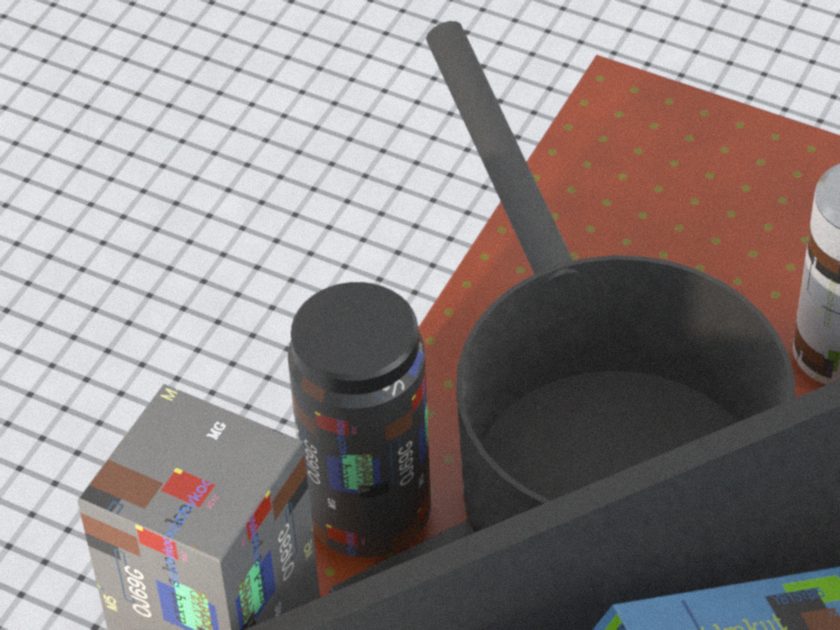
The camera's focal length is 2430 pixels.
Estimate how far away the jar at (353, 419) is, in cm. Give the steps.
Physical size ≈ 6.6 cm
Opposite edges: (295, 422), (427, 416)
Apparent size = sqrt((427 - 295)^2 + (422 - 416)^2) = 132 px
Depth = focal length * physical size / apparent size = 2430 * 6.6 / 132 = 121.5 cm
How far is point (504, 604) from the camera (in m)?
1.104
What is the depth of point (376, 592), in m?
1.056
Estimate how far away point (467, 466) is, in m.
1.232
